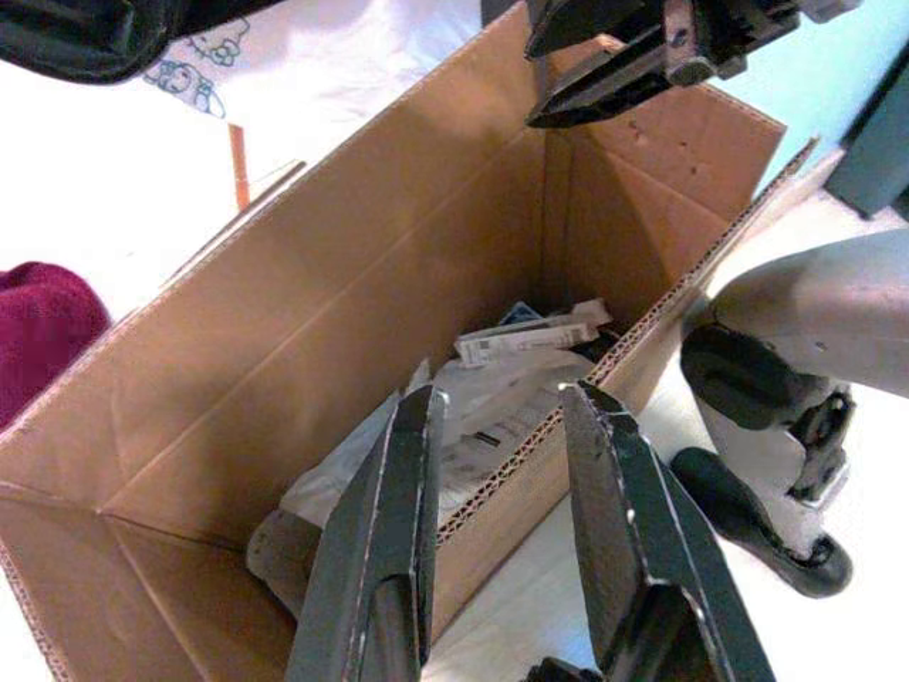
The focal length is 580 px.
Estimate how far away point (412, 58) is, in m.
0.555
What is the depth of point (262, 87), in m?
0.544
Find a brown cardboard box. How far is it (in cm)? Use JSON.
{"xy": [452, 212], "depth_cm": 44.4}
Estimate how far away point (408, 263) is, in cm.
44.0
